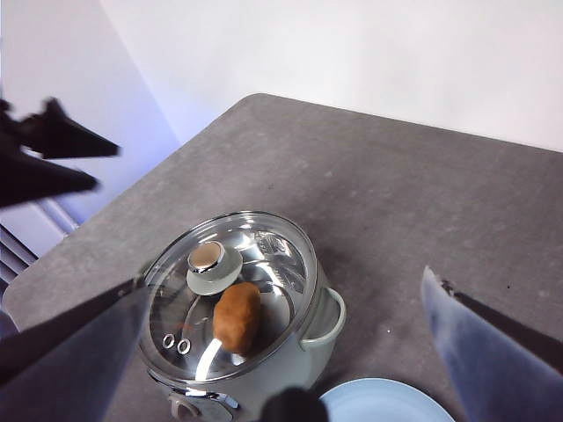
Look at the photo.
Swinging the camera to the left, is the plate at (366, 399) lost from view later or earlier than the middle of the current shot?
[A] earlier
[B] later
A
Which border of the image, right or left, is farther from the lid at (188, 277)?
[A] right
[B] left
A
